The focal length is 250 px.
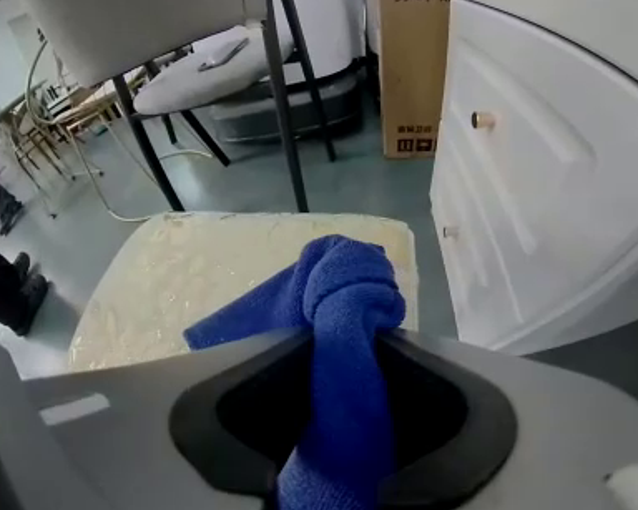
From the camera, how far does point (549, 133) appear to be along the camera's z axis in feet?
0.431

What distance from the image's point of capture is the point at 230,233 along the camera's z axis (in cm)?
17.3

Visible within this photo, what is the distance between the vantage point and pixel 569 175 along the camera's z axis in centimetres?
12.2

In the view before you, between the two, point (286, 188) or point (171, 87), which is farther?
point (286, 188)

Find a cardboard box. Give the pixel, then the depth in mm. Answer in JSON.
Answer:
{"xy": [414, 20], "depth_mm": 406}

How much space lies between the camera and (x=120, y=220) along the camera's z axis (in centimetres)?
95.9

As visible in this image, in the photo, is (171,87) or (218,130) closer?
(171,87)

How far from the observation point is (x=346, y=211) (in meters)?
0.727

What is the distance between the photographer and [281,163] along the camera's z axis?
0.913 meters

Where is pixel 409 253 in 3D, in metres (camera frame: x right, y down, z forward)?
(0.057, 0.000, 0.153)

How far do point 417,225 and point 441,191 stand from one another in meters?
0.184

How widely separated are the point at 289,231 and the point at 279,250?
0.56 inches

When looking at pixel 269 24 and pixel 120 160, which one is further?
pixel 120 160

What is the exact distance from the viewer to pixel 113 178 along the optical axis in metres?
1.180

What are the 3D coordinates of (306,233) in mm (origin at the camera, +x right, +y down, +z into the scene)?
(-8, -13, 158)

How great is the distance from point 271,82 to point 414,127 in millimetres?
482

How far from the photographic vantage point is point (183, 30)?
0.821 feet

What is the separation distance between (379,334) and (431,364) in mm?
28
